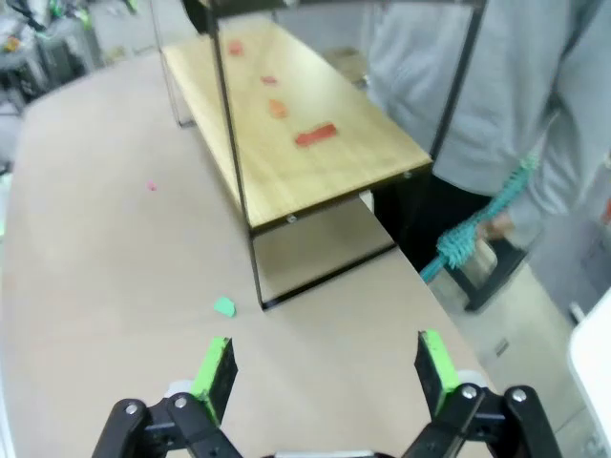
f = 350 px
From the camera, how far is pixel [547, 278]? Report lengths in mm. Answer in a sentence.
Pixel [547, 278] is at a depth of 1405 millimetres.
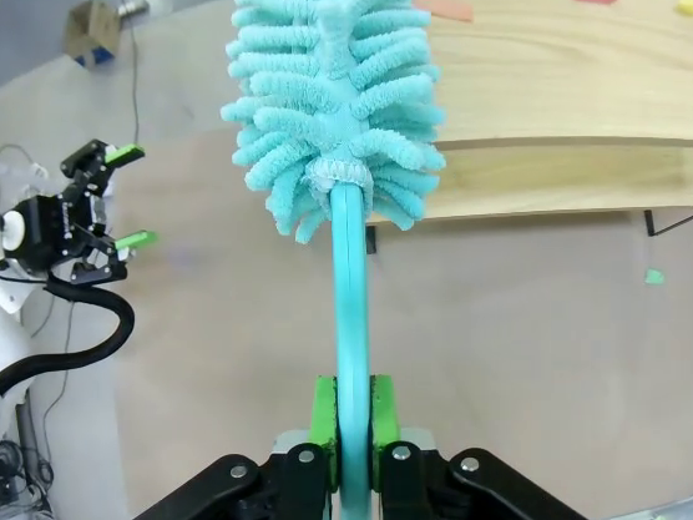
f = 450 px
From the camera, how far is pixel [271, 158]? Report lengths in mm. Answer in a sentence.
Pixel [271, 158] is at a depth of 124 millimetres.
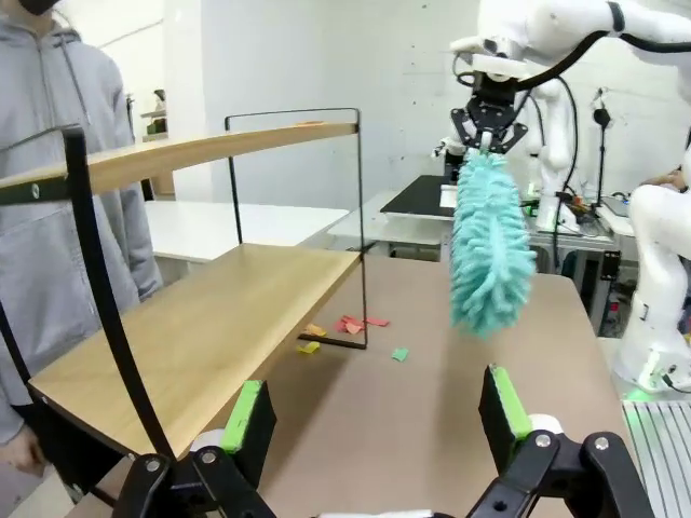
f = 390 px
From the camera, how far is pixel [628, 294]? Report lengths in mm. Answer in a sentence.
Pixel [628, 294] is at a depth of 2458 millimetres.
